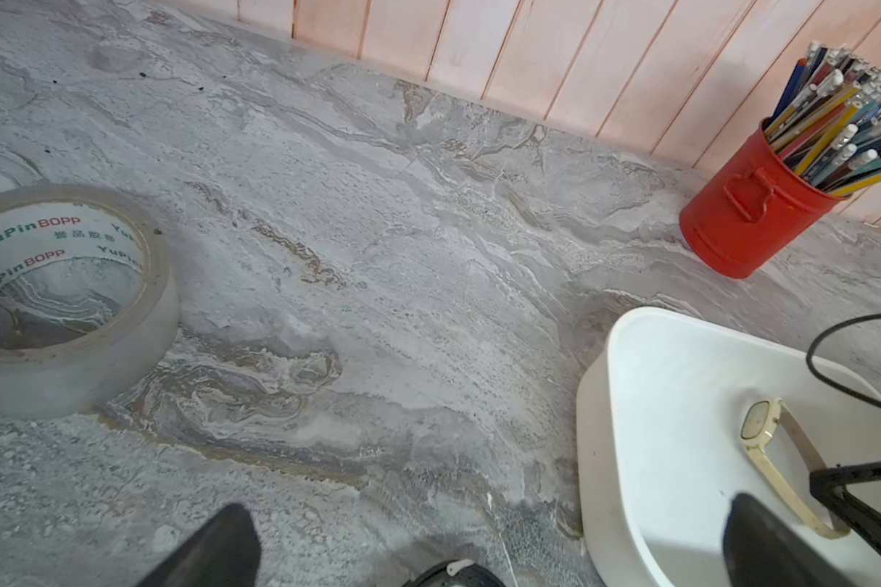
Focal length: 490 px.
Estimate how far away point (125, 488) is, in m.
0.221
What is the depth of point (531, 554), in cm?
26.8
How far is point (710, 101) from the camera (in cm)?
54.6
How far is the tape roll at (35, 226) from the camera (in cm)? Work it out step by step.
Actual size ~ 10.3 cm
Opposite edges: (0, 194), (73, 411)
Apparent size = sqrt((73 - 0)**2 + (411 - 194)**2) = 229 px
Distance = focal length * actual size / apparent size = 490 * 10.3 / 229 = 22.0 cm
